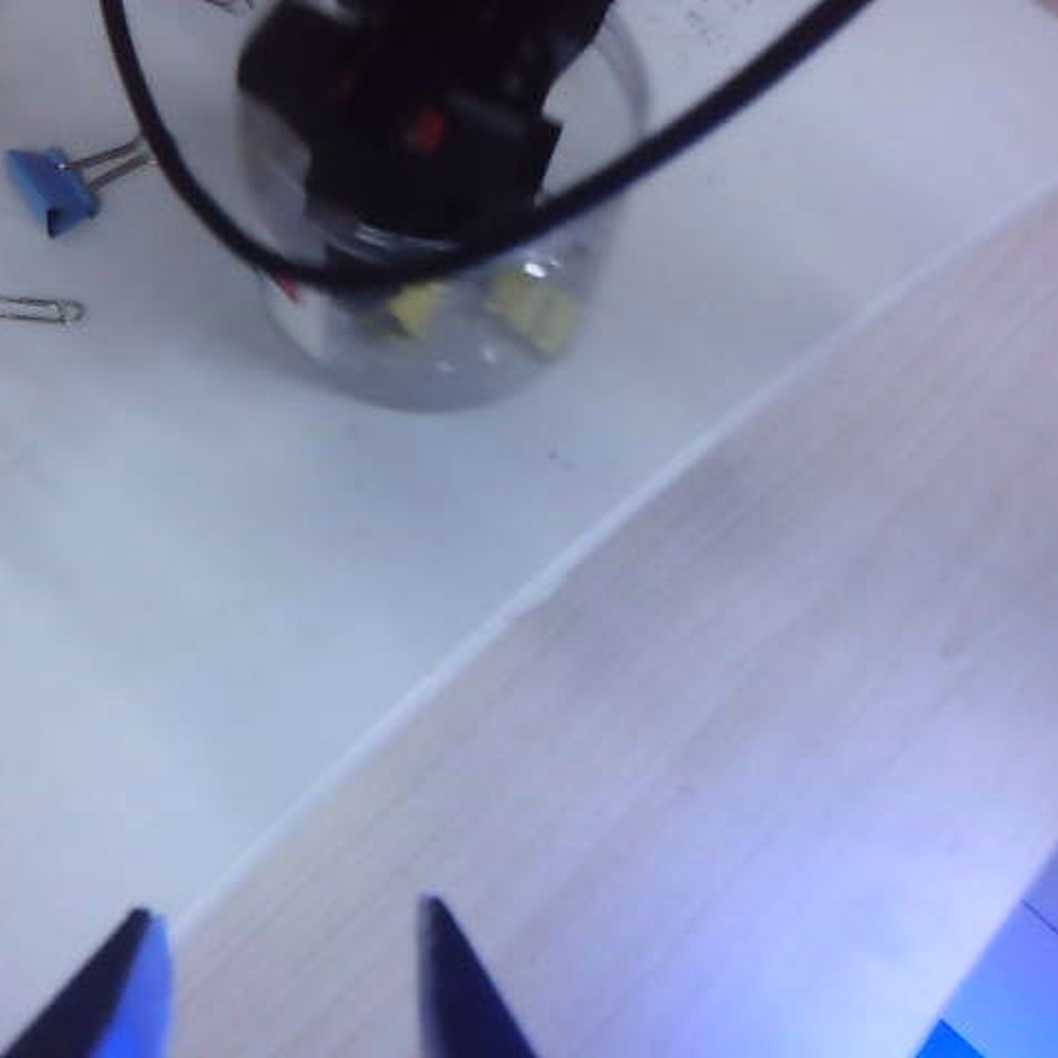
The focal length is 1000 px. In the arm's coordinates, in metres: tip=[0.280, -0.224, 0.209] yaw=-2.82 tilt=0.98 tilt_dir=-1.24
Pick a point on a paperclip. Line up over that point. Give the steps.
Paperclip: at (31, 309)
Spot straight below the gripper: (349, 1007)
Error right in the image ≈ -0.096 m
Error up in the image ≈ 0.174 m
Image right, in the arm's axes = (cos(yaw), sin(yaw)) = (cos(-2.82), sin(-2.82)) = (-0.949, -0.316)
Image up, in the arm's axes = (-sin(yaw), cos(yaw)) = (0.316, -0.949)
Move = error right · image right + error up · image up = -0.096 · (-0.949, -0.316) + 0.174 · (0.316, -0.949) = (0.146, -0.135) m
Goal = tip + move = (0.280, -0.224) + (0.146, -0.135) = (0.426, -0.359) m
Distance to move = √(0.146² + (-0.135)²) = 0.199 m
Lined up before the move (within 0.02 m)? 0.199 ≥ 0.02, so no
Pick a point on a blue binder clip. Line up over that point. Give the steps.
Blue binder clip: at (56, 186)
Spot straight below the gripper: (349, 1007)
Error right in the image ≈ -0.092 m
Error up in the image ≈ 0.212 m
Image right, in the arm's axes = (cos(yaw), sin(yaw)) = (cos(-2.82), sin(-2.82)) = (-0.949, -0.316)
Image up, in the arm's axes = (-sin(yaw), cos(yaw)) = (0.316, -0.949)
Move = error right · image right + error up · image up = -0.092 · (-0.949, -0.316) + 0.212 · (0.316, -0.949) = (0.154, -0.172) m
Goal = tip + move = (0.280, -0.224) + (0.154, -0.172) = (0.434, -0.396) m
Distance to move = √(0.154² + (-0.172)²) = 0.231 m
Lined up before the move (within 0.02 m)? 0.231 ≥ 0.02, so no
